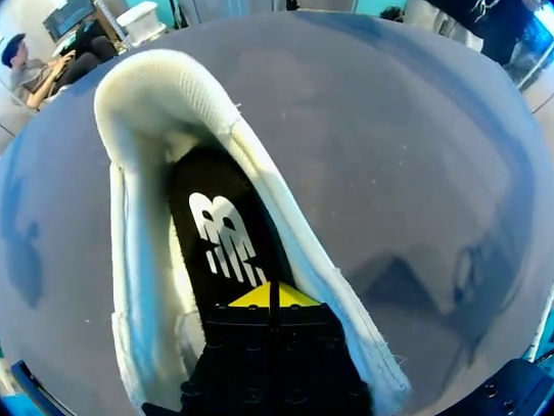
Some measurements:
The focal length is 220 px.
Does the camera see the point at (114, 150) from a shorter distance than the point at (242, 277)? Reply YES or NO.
YES
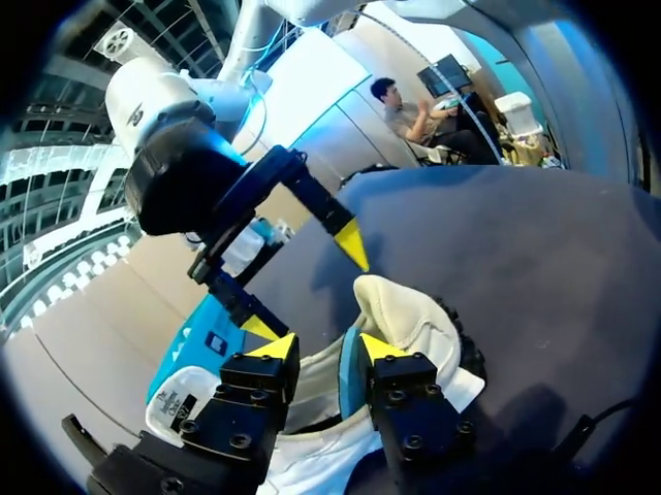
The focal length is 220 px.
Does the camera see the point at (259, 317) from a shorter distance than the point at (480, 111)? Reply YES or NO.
YES
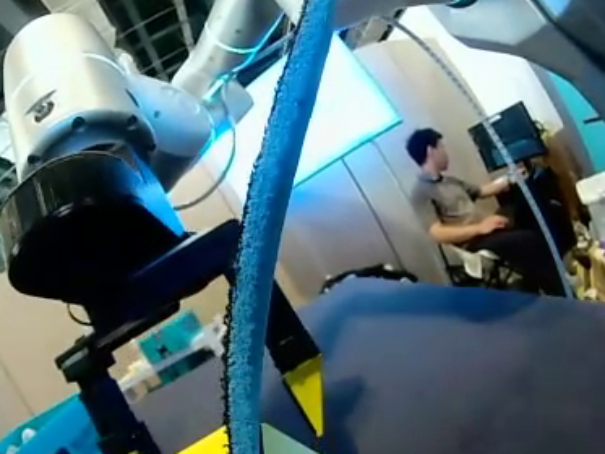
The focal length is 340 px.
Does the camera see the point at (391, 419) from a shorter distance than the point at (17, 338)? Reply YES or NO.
YES
